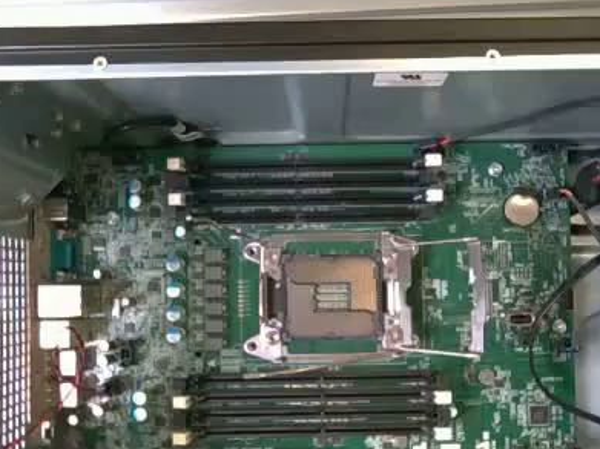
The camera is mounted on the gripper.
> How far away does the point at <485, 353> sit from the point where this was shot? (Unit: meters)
0.35 m
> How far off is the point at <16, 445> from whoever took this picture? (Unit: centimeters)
31 cm
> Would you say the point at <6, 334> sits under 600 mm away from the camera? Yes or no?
Yes
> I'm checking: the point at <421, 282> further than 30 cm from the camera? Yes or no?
Yes
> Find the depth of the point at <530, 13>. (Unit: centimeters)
37 cm
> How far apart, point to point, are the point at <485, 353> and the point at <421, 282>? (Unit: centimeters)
6 cm
